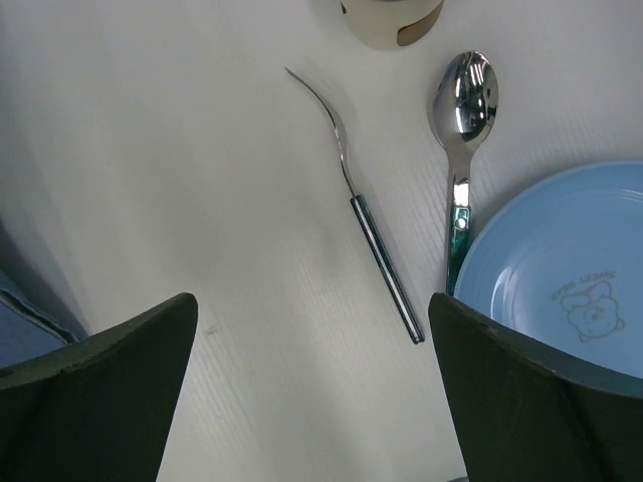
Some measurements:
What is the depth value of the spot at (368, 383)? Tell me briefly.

Close to 0.298 meters.

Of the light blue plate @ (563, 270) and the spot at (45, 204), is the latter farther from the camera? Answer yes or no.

yes

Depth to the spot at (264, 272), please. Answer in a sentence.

It's roughly 0.302 meters from the lens.

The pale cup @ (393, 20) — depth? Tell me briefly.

Depth: 0.224 meters.

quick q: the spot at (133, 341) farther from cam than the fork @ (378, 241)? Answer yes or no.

no

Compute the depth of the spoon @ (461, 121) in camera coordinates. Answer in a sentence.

It's roughly 0.254 meters from the lens.

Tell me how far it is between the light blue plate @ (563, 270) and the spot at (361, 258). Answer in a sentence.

I get 0.138 meters.

